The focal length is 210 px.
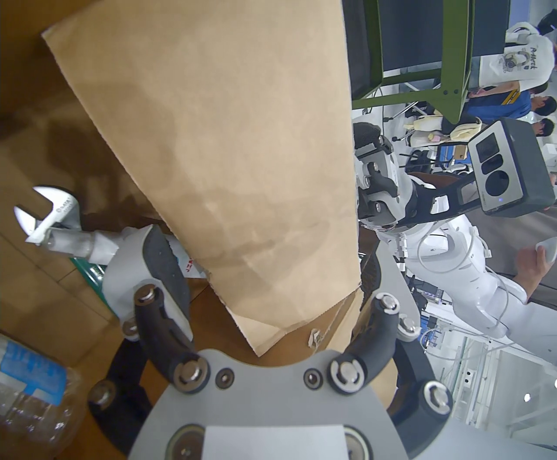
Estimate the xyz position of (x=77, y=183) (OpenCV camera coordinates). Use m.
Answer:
(-0.148, -0.037, 0.151)

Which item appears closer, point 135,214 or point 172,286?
point 172,286

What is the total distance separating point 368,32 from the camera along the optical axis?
30.43 inches

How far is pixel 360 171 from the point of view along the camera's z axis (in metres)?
0.163

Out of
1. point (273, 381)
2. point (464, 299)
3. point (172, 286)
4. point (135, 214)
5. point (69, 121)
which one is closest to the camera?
point (273, 381)

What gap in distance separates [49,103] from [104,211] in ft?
0.270

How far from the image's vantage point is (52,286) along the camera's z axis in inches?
6.01

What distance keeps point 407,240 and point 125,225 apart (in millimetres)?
308

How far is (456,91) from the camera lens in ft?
1.681

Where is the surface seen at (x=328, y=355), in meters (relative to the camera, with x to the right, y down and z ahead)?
(0.017, 0.037, 0.061)

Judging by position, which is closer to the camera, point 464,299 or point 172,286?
point 172,286

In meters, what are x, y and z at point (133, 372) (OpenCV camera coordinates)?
(-0.051, 0.052, 0.073)

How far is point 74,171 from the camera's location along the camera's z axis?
0.148 m

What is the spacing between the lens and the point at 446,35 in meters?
0.446

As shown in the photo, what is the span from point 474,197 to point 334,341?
17.4cm

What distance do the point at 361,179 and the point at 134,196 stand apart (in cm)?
19.5

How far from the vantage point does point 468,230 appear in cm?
27.0

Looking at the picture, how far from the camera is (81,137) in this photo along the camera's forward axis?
14.7cm

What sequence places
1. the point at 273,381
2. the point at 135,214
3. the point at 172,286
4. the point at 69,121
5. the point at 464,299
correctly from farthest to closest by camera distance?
the point at 464,299
the point at 135,214
the point at 69,121
the point at 172,286
the point at 273,381

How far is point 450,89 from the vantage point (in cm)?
51.6

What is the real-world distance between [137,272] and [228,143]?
0.066 metres

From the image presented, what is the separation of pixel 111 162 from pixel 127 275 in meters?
0.135
